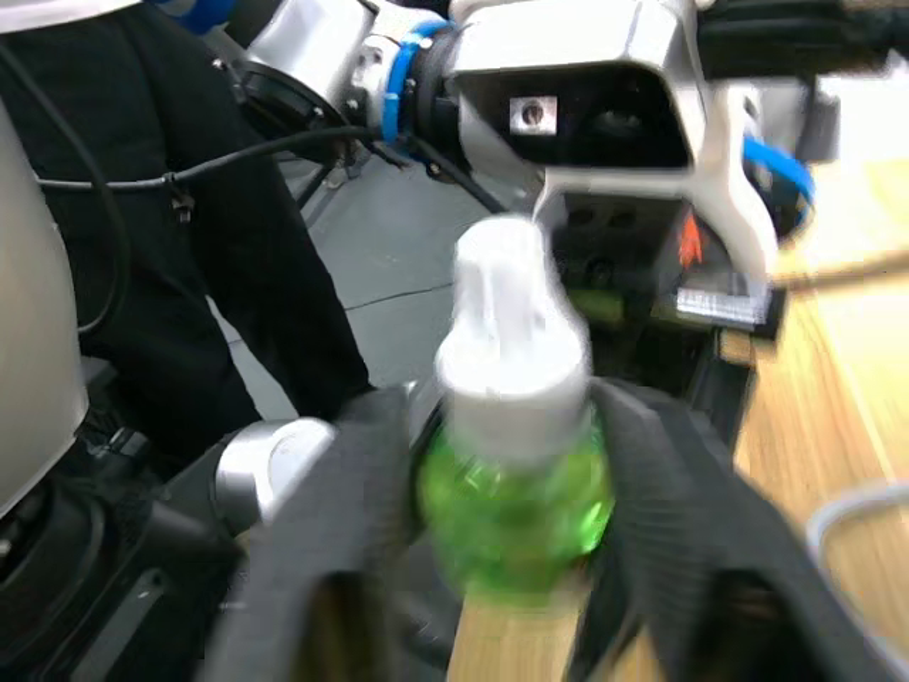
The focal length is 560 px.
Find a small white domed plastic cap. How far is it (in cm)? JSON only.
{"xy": [513, 361], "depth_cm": 8.9}
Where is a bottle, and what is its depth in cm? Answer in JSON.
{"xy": [513, 483], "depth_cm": 9.5}
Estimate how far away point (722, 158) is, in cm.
12.1
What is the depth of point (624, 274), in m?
0.124
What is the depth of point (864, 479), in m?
0.264
